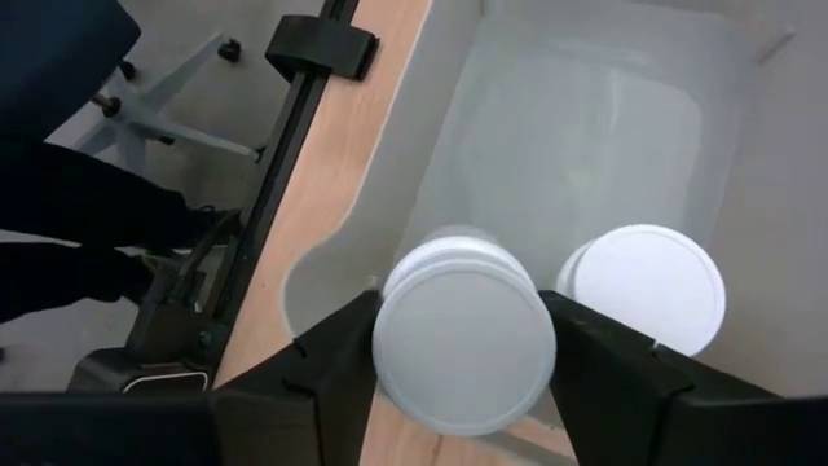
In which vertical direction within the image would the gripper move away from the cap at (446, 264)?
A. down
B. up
A
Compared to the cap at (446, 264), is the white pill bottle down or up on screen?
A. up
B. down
B
